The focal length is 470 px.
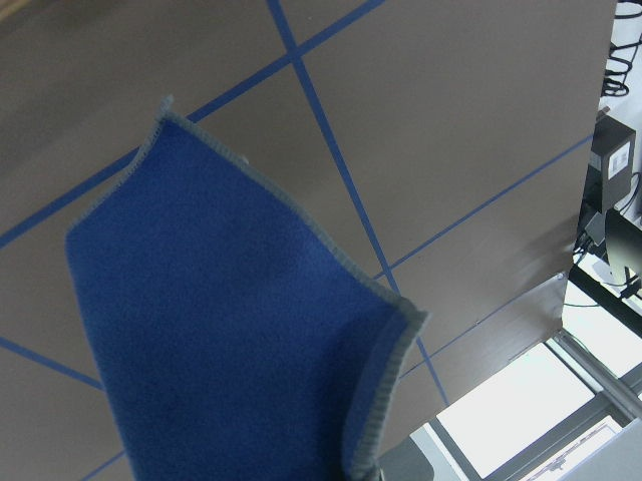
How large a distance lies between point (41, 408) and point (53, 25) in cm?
45.4

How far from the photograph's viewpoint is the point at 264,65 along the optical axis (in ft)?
1.368

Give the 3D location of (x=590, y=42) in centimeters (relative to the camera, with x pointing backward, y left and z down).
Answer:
(-60.3, -34.9, -26.1)

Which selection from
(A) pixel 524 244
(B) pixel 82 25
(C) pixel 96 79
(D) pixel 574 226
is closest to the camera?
(B) pixel 82 25

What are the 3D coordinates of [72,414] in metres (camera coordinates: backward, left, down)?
(-0.599, 0.320, 0.221)

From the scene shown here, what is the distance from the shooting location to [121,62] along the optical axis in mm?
361

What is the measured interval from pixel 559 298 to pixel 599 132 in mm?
466

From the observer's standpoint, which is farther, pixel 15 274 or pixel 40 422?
pixel 40 422

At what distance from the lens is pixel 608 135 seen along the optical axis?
907 millimetres

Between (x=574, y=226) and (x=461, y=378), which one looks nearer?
(x=574, y=226)

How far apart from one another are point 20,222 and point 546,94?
2.091 ft

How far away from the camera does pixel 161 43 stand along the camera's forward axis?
365mm

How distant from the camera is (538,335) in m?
1.333

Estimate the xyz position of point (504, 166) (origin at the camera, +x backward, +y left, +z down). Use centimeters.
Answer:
(-69.7, -27.2, -11.4)

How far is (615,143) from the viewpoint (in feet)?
2.940

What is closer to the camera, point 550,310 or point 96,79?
point 96,79

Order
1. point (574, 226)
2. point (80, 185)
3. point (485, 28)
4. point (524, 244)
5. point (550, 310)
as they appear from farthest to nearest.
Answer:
point (550, 310) → point (574, 226) → point (524, 244) → point (485, 28) → point (80, 185)

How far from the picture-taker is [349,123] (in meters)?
0.506

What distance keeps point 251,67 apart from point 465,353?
37.04 inches

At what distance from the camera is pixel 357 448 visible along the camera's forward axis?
15.7 centimetres

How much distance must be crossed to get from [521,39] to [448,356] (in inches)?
29.75

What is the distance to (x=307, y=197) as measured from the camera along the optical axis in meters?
0.548

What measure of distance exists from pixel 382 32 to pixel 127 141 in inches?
10.21
